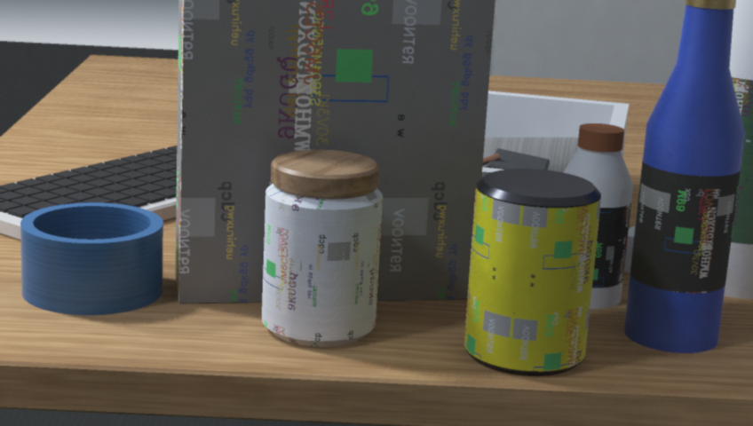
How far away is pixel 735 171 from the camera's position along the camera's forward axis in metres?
0.856

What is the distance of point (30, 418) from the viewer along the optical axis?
2.200m

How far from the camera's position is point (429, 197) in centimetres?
92.5

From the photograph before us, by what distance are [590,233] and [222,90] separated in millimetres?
247

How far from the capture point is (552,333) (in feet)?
2.683

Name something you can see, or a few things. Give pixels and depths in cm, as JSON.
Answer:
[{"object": "jar", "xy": [321, 248], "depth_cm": 83.1}, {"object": "can", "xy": [531, 271], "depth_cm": 80.6}]

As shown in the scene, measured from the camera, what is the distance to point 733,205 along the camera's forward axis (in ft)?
2.839

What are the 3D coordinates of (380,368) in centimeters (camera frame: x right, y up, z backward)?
(0.2, -9.2, -82.7)

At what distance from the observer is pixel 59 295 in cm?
88.3

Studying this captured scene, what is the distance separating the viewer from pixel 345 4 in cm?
87.8

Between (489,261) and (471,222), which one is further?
(471,222)

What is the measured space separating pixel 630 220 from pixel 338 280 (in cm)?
40.2

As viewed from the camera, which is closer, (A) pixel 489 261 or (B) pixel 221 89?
(A) pixel 489 261

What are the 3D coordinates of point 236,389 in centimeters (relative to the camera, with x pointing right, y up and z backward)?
(-8.1, -10.2, -81.2)

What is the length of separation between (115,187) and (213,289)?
0.233 m

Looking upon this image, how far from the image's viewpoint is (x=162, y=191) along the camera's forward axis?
1110 mm

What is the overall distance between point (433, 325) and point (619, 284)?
0.141m
